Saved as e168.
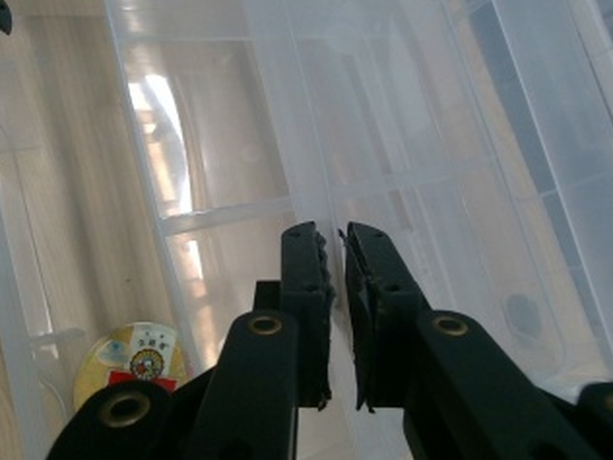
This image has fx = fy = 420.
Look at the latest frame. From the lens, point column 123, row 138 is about 28.3 centimeters away.
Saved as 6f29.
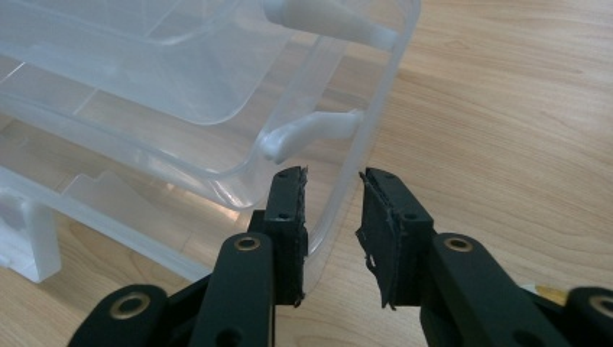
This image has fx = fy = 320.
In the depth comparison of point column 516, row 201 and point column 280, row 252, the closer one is point column 280, row 252.
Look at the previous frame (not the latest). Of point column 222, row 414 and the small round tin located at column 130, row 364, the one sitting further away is the small round tin located at column 130, row 364.
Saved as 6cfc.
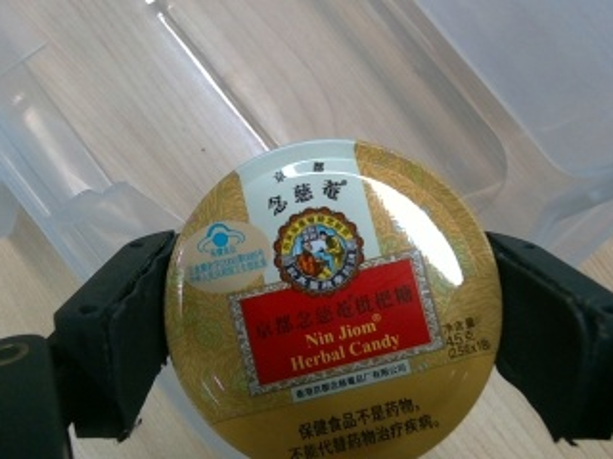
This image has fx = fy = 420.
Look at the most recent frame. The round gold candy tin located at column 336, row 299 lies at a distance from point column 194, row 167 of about 15.2 centimeters.
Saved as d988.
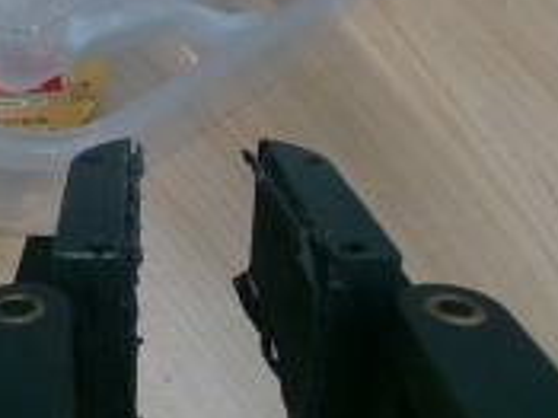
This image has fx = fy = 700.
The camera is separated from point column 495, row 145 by 33.5 centimeters.
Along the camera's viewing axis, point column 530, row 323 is 31.2 centimeters out.
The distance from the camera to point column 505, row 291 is 31.3 centimeters.
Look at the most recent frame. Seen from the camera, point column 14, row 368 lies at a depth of 6.0 centimeters.
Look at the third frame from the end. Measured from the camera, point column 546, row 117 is 24.4 centimeters away.
